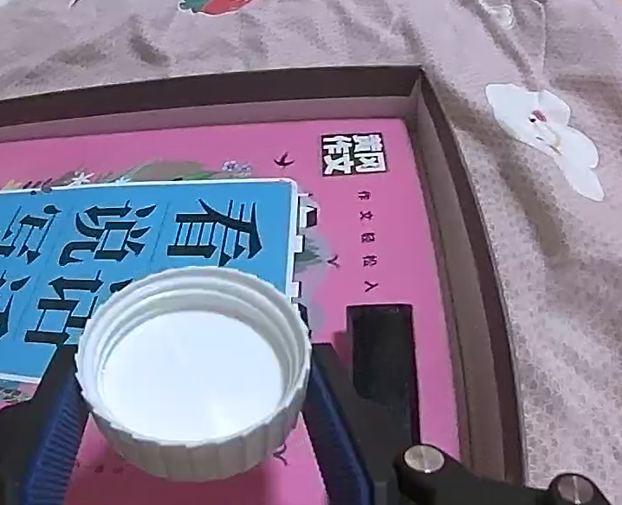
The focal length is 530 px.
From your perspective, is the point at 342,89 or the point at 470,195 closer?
the point at 470,195

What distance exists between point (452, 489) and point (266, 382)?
5.1 cm

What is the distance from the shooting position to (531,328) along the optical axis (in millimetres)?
198

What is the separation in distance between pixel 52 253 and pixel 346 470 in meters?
0.187

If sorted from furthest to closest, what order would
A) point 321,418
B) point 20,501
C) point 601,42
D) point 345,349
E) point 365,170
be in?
point 601,42 → point 365,170 → point 345,349 → point 321,418 → point 20,501

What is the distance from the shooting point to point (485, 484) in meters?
0.082

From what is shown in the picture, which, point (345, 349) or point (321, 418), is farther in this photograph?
point (345, 349)

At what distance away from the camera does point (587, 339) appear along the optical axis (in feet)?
0.635

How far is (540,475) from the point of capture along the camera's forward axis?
0.506ft

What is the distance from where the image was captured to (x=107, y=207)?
0.241 meters

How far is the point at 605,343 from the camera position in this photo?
19.0 cm

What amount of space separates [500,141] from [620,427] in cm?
14.8

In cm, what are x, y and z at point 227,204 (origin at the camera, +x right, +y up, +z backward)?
(-3.8, 2.2, -23.9)

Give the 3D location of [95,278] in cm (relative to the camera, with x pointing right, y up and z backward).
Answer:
(-9.0, -1.2, -21.0)

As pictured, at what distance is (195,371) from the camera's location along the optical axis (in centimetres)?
11.4

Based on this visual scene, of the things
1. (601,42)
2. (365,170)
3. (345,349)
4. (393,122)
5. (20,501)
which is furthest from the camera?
(601,42)

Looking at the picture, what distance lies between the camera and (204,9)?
1.236ft

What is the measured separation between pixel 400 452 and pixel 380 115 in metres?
0.220

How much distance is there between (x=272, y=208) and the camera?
23.7 centimetres

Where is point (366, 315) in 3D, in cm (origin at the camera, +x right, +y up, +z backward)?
(1.9, -2.1, -17.3)

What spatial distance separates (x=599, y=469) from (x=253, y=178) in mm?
197

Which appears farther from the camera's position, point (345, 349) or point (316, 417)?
point (345, 349)

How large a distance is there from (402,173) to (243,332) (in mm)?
147
